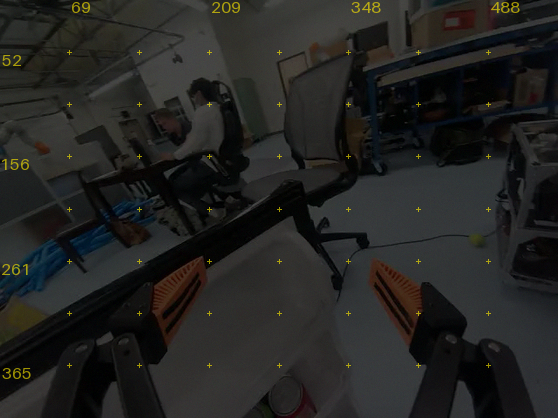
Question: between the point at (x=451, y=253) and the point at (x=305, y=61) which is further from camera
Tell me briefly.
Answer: The point at (x=305, y=61), by depth.

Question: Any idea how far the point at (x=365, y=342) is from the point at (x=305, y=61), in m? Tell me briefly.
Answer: About 6.88 m, straight-line.

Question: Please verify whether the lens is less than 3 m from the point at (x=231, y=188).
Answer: Yes

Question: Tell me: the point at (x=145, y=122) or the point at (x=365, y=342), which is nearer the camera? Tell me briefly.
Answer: The point at (x=365, y=342) is the nearer one.

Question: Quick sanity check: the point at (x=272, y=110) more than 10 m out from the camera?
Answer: No

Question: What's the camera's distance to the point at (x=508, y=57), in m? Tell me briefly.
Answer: The depth is 1.52 m.

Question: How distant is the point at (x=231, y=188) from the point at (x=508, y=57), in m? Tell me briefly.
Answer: Around 2.54 m, point to point.

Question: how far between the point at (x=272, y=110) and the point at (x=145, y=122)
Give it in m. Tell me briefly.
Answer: Roughly 4.13 m.

